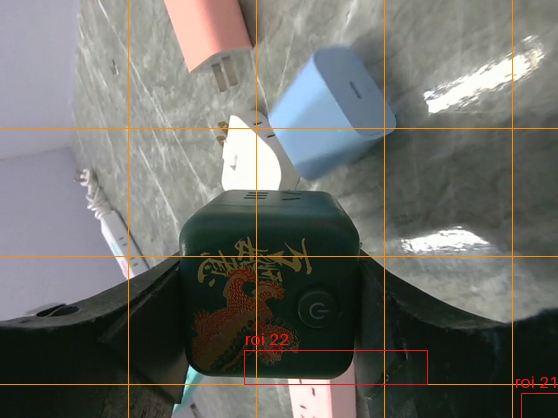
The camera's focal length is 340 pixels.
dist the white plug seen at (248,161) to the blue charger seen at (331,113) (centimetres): 8.8
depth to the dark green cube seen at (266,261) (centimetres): 10.3
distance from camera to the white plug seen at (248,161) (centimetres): 20.9
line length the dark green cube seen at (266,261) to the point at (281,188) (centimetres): 9.8
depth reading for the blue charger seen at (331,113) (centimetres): 13.0
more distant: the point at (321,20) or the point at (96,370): point at (321,20)
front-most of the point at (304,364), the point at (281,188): point at (304,364)
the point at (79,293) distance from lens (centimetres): 77.7
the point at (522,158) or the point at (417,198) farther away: point at (417,198)
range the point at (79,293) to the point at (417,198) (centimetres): 84.5
